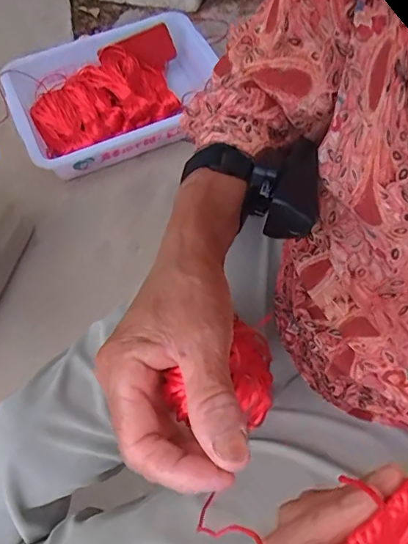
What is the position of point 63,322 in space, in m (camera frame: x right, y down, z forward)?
(-0.246, 0.089, 0.855)

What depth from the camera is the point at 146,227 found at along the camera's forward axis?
921 mm

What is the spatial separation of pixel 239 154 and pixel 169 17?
0.832m

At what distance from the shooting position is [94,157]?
940 millimetres

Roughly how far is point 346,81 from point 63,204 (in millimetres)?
775

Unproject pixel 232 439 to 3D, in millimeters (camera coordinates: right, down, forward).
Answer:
(13, 75, 222)

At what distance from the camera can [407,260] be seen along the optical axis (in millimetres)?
308

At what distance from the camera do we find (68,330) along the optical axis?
0.855 metres

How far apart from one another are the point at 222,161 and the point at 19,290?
2.134 feet

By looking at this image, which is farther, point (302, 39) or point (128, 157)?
point (128, 157)

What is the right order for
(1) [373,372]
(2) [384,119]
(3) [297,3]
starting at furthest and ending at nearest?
(1) [373,372] → (3) [297,3] → (2) [384,119]

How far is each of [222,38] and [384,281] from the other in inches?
39.30

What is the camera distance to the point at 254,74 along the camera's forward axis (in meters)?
0.357

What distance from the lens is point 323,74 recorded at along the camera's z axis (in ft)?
1.079

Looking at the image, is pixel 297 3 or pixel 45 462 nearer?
pixel 297 3

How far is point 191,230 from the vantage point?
10.96 inches

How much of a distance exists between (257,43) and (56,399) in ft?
1.042

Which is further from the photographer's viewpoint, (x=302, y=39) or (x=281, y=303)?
(x=281, y=303)

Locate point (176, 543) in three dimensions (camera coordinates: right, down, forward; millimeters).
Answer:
(-21, 201, 366)

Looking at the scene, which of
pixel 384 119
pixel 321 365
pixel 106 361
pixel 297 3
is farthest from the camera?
pixel 321 365

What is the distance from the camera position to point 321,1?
0.301m

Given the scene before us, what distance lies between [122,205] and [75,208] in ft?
0.311

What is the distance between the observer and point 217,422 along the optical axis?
220 mm
